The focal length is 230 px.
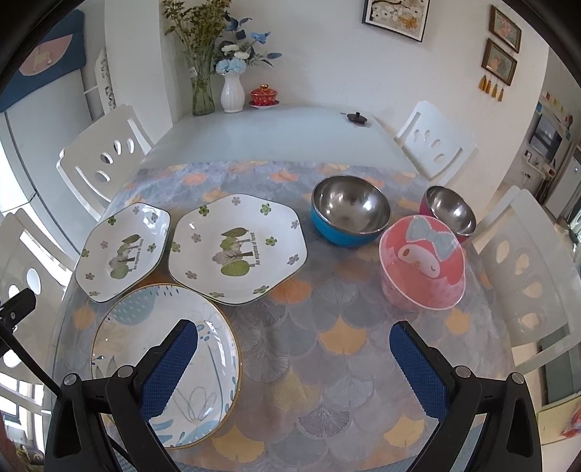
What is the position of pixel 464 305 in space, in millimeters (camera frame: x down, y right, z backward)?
(104, 283, -280)

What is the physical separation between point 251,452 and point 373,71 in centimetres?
113.9

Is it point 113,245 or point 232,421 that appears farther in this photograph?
point 113,245

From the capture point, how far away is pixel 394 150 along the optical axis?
62.4cm

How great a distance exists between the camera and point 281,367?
22.4 cm

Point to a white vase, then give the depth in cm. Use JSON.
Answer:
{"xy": [232, 93], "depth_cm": 71.0}

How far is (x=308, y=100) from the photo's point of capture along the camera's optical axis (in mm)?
842

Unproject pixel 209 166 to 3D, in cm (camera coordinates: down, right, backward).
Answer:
(-16.4, -18.7, -49.1)

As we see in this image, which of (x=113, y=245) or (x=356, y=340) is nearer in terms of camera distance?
(x=356, y=340)

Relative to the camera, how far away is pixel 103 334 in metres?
0.201

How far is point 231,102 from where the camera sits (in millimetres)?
734

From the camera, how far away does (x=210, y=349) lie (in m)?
0.231

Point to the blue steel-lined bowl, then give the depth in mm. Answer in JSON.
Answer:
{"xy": [349, 216], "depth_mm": 354}

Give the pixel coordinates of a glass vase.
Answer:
[203,93]

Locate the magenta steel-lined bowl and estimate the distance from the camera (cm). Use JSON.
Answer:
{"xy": [450, 211], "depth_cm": 36.4}

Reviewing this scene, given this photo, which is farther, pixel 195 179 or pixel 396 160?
pixel 396 160

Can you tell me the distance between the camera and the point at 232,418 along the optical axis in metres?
0.180

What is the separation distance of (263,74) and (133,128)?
20.55 inches

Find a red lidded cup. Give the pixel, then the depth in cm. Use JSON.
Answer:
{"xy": [264, 95], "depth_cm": 74.0}

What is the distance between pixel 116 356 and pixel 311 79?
3.333 feet

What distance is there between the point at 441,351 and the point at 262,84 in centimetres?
98.8

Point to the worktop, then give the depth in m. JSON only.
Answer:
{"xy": [273, 141], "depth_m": 0.590}

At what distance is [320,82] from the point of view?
2.549ft
